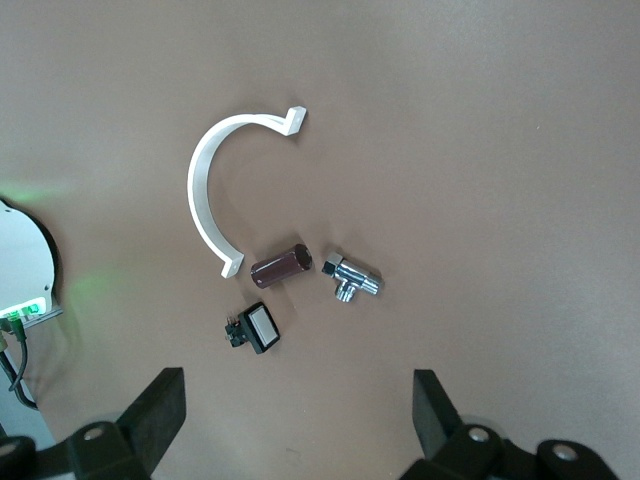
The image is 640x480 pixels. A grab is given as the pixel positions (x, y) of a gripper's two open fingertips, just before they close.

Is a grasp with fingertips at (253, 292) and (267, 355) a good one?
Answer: Yes

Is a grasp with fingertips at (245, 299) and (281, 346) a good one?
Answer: Yes

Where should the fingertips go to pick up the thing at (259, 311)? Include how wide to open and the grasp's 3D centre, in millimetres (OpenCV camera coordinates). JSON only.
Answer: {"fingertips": [[240, 306], [283, 343]], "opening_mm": 65, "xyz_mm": [-71, 93, 447]}

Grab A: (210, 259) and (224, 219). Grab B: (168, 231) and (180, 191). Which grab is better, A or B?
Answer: A

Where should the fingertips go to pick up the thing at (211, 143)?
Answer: [[186, 140], [230, 164]]

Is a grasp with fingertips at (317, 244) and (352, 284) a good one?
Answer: No

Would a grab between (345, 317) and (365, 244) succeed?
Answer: Yes

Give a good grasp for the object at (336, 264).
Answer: [[340, 304], [361, 255]]

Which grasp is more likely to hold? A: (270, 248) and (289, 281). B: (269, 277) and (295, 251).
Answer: A

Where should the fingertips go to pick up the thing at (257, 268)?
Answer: [[272, 245], [291, 283]]

